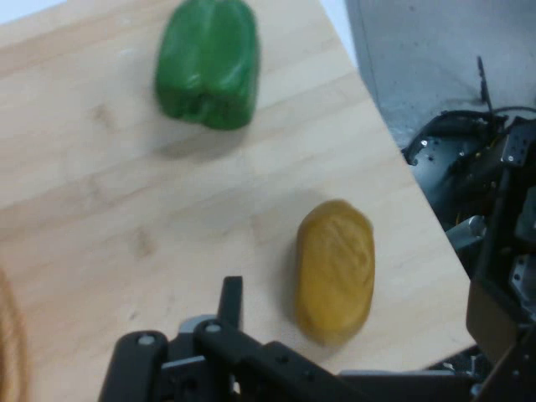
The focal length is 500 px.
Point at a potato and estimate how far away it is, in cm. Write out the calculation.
Location: (335, 270)
Opposite edges: (333, 345), (336, 199)
Apparent span = √((336 - 333)² + (345 - 199)²) = 146 px
Physical span ≈ 9.1 cm
Distance = focal length · physical span / apparent span = 500 · 9.1 / 146 = 31.2 cm
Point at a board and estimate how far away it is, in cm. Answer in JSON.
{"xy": [100, 218], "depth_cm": 35.0}
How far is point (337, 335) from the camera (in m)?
0.294
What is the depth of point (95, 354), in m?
0.330
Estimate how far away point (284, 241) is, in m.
0.355
